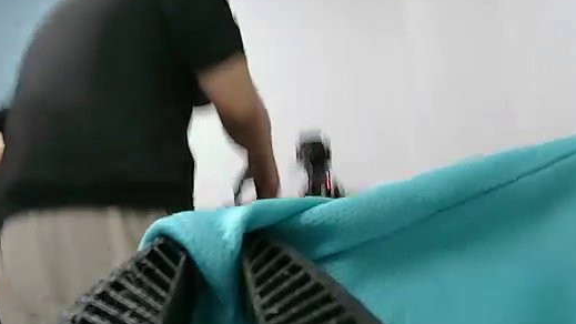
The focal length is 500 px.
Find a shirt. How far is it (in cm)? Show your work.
Position in the image: (108, 91)
Opposite edges: (22, 61), (190, 116)
Span in the image = sqrt((190 - 22)^2 + (116 - 61)^2) = 177 px
Physical span: about 27.5 cm
Depth = focal length * physical span / span in the image = 500 * 27.5 / 177 = 77.7 cm
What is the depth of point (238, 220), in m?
0.13
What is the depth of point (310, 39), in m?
1.62
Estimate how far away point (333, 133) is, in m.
1.57
